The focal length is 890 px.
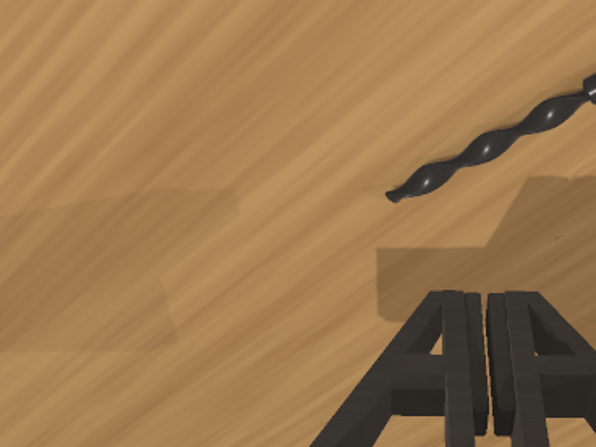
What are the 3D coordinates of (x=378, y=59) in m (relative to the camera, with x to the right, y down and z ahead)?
(0.013, -0.026, 0.139)

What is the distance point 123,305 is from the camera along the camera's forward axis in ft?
0.604

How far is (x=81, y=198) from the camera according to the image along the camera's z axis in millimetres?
164

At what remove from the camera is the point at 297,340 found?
189 millimetres

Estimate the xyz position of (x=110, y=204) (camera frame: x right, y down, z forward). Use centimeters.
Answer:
(-3.3, -0.3, 16.5)

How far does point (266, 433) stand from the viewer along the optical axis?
21.4cm

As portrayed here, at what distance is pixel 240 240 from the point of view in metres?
0.169

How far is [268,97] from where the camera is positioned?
0.146m

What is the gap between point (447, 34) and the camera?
135 mm

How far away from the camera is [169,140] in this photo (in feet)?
0.502

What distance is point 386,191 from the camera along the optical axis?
15.5 cm
